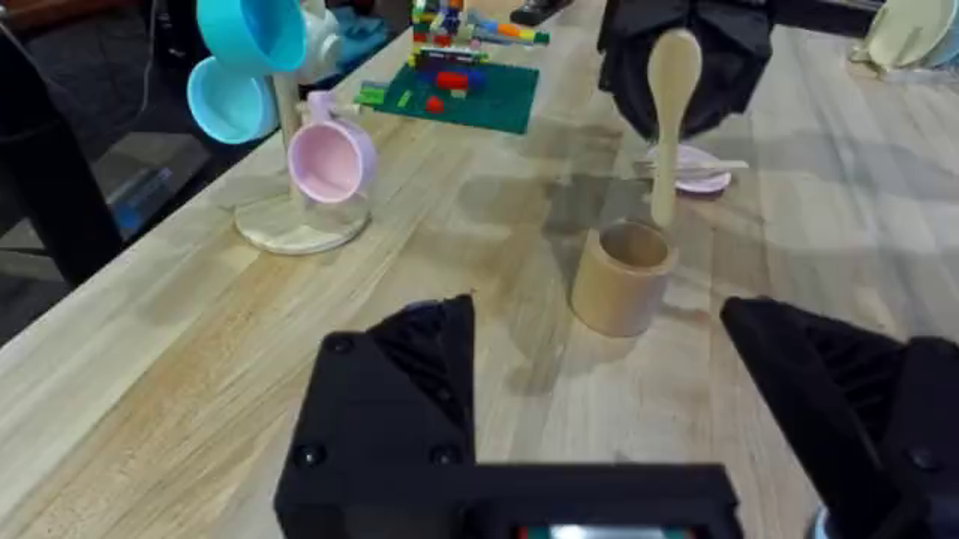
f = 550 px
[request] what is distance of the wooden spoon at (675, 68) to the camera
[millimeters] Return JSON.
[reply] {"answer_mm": 248}
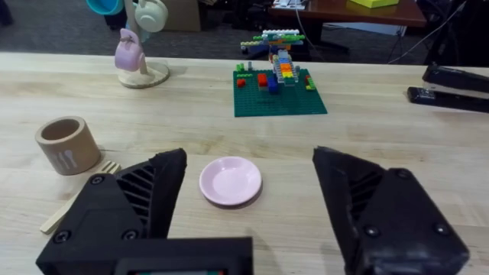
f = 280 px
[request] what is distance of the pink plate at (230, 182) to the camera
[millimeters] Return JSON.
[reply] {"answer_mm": 361}
